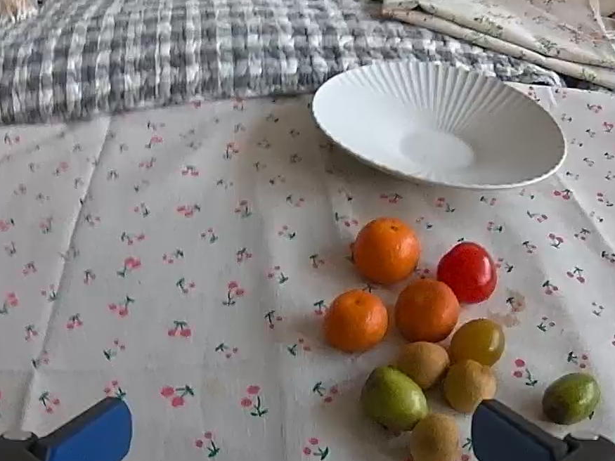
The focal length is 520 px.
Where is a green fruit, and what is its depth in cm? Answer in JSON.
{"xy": [392, 398], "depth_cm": 24.9}
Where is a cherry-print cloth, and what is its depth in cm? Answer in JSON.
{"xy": [162, 259], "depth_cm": 35.0}
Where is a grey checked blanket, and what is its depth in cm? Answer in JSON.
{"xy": [162, 31], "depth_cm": 49.3}
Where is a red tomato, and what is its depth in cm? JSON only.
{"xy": [467, 265], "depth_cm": 31.1}
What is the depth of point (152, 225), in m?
0.37
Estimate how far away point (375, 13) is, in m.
0.55
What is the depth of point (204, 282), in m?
0.34
